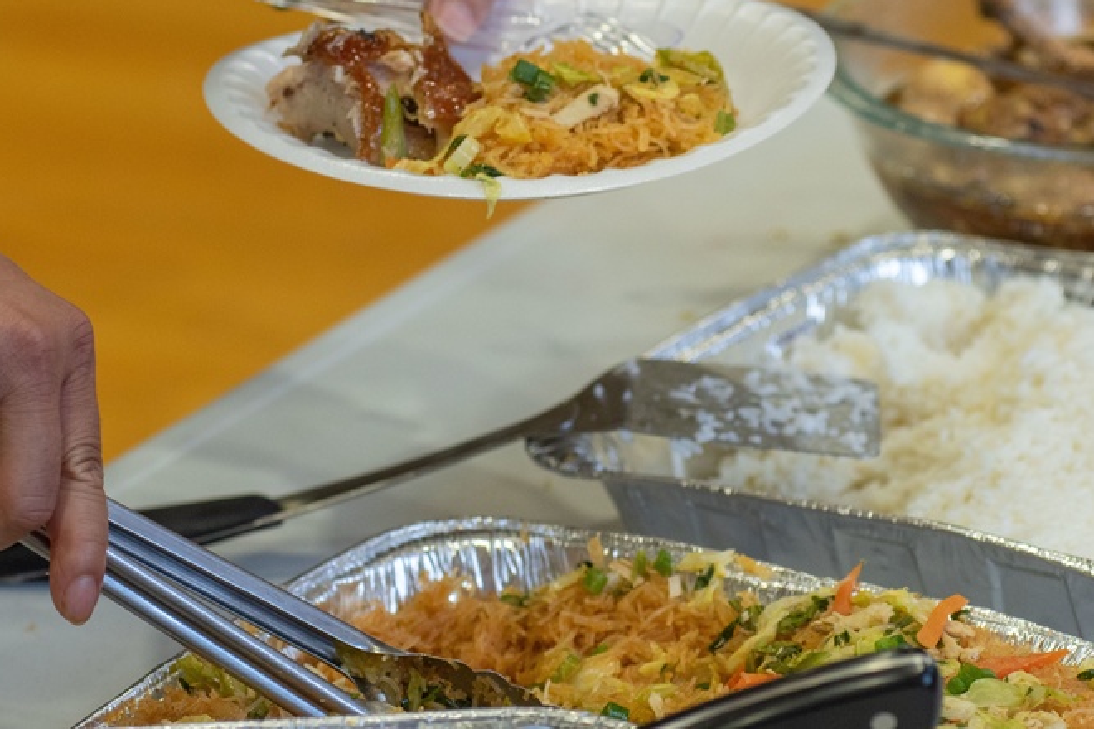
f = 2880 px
The photo places the white paper plate at a depth of 111.2 centimeters.
The actual distance between the white paper plate at column 662, row 14 and the roasted meat slice at column 370, row 90 is close to 15.4 centimeters.
When the metal tongs and the roasted meat slice are compared by camera distance, the farther is the roasted meat slice.
The clear plastic fork is at a depth of 111.4 centimeters.
The real-world distance between the metal tongs at column 237, row 593 and the clear plastic fork at column 493, row 32 is approximately 31.9 centimeters.
The difference in camera distance, the surface at column 653, row 241 minus the surface at column 753, row 27, is 21.9 centimeters.
In camera coordinates, the surface at column 415, row 330 has a depth of 123.1 centimeters.
